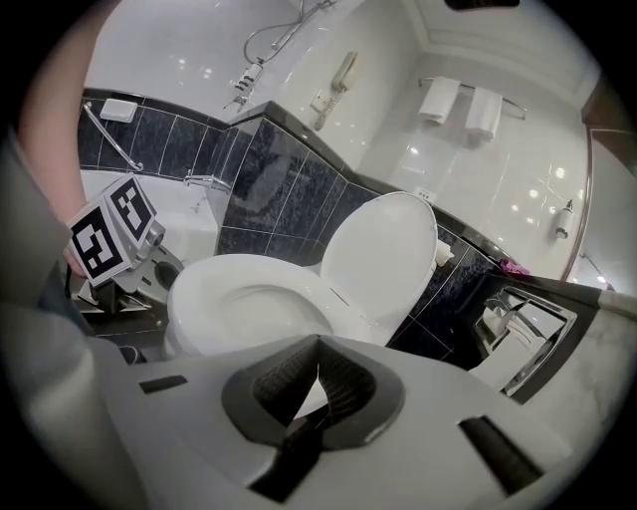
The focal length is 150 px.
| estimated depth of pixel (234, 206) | 48.9 centimetres. |
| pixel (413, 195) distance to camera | 45.4 centimetres. |
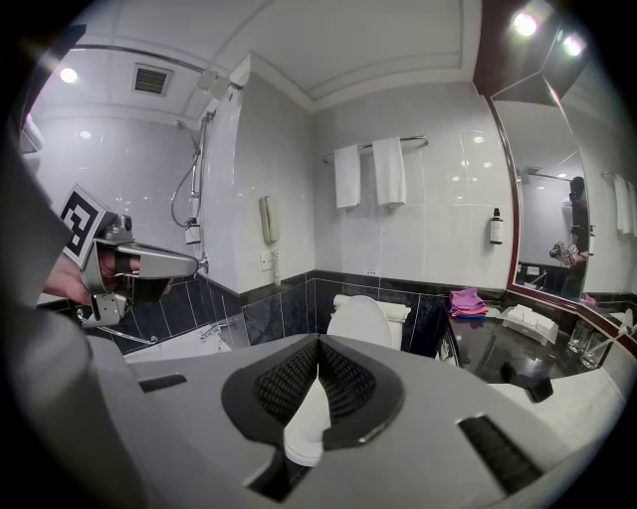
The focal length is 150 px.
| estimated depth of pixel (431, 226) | 64.4 centimetres. |
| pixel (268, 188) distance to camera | 68.9 centimetres. |
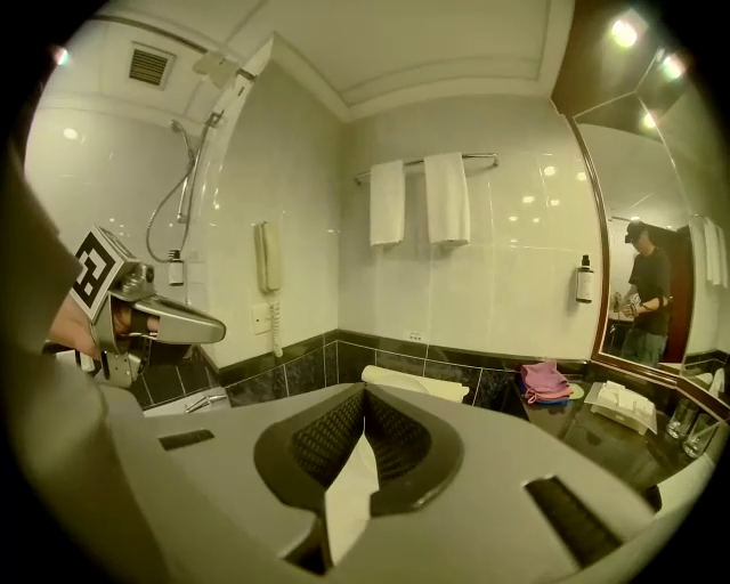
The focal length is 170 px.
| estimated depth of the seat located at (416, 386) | 51.9 centimetres. |
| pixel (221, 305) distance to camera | 40.1 centimetres. |
